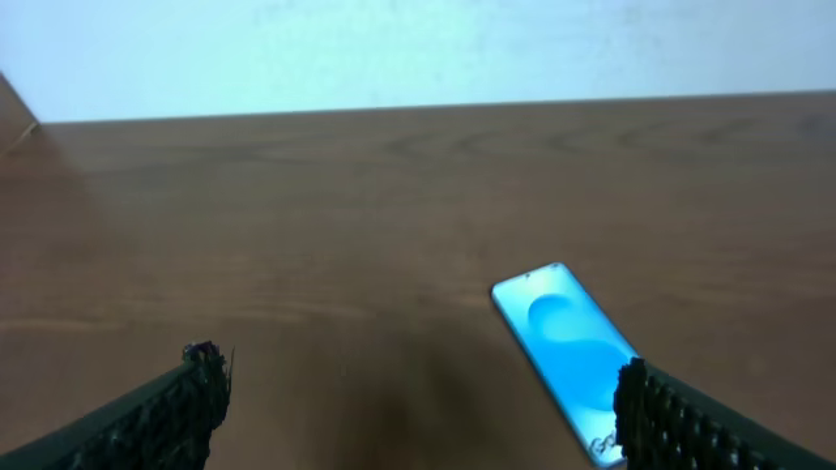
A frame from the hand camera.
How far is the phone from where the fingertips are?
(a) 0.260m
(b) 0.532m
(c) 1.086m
(a)

